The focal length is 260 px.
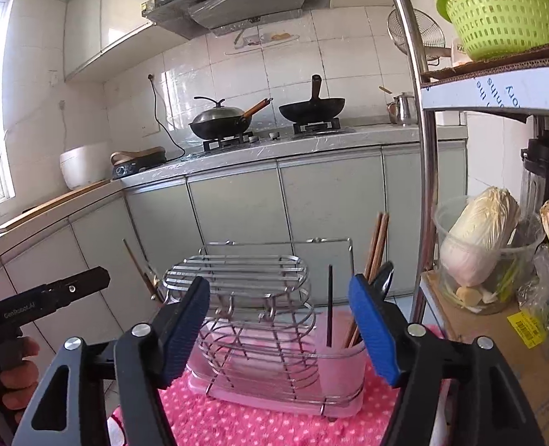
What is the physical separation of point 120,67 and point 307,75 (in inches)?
50.31

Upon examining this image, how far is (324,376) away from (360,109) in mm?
1394

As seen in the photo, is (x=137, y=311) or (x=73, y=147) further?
(x=73, y=147)

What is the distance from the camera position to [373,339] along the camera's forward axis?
9.1 cm

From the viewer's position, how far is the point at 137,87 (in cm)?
142.1

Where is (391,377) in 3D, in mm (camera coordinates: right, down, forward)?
(39, 53, 68)

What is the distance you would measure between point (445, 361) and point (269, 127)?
4.888 ft

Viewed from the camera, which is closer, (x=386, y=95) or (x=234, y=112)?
(x=234, y=112)

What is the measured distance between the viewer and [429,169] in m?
0.424

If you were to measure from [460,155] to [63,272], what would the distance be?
159.0 cm

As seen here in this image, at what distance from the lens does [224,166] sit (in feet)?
3.172

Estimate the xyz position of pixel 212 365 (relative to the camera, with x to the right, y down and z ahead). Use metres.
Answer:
(-0.092, 0.211, 0.328)

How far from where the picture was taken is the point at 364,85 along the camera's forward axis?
1.238m

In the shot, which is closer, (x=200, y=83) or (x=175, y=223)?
(x=175, y=223)

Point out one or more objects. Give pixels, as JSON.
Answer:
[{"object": "wire utensil rack", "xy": [262, 313]}, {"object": "dotted pink cloth", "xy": [245, 442]}]

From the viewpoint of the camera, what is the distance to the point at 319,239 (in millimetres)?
1027

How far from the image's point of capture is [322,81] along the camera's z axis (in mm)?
1272

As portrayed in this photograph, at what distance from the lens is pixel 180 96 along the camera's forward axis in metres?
1.417
